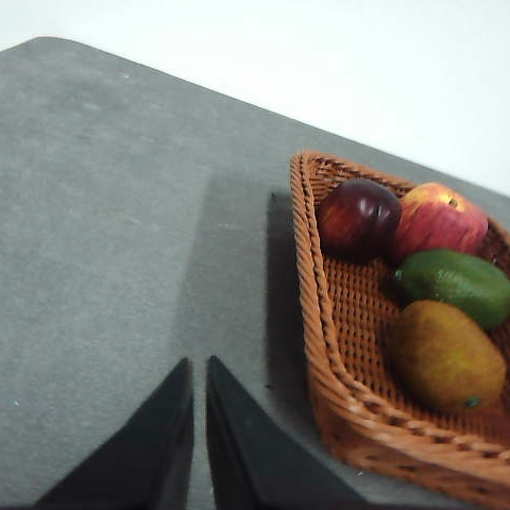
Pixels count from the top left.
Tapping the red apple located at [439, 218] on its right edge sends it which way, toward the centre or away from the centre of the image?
Toward the centre.
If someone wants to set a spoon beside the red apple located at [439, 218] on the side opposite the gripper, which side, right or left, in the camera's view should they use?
Right.
